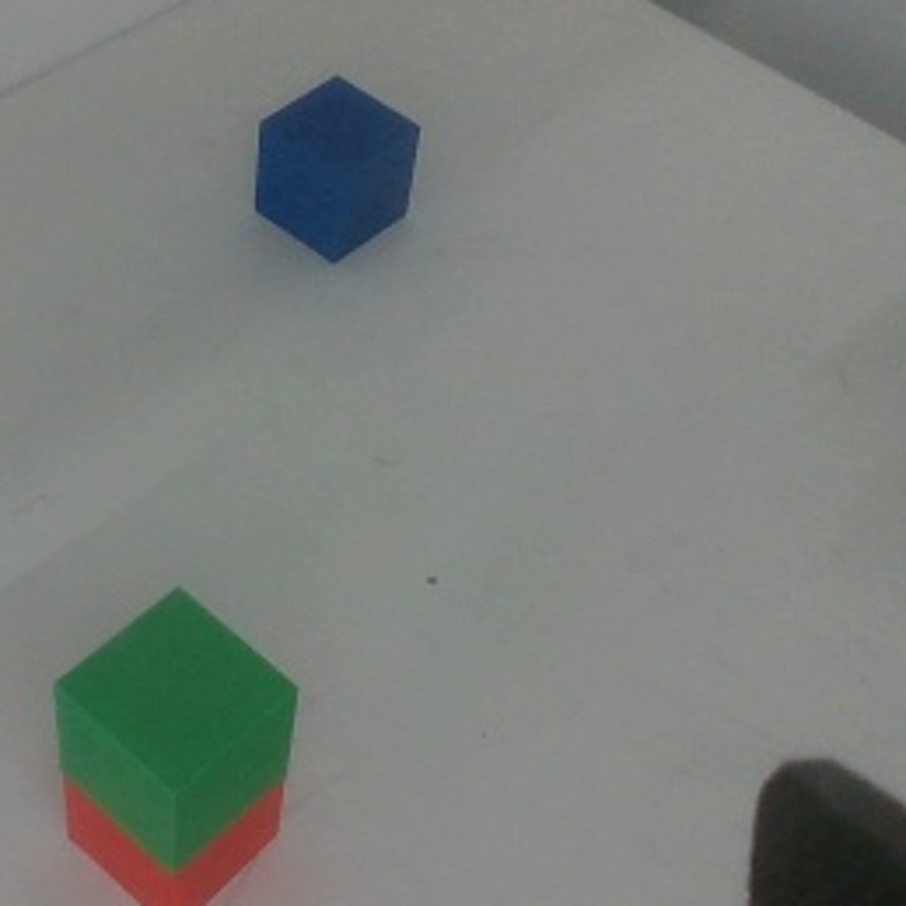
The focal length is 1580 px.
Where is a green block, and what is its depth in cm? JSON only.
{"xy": [176, 708], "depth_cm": 44.0}
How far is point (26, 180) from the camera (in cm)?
77.0
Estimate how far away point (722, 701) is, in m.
0.577
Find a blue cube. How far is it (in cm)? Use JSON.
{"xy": [341, 138], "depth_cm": 69.2}
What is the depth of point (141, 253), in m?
0.736
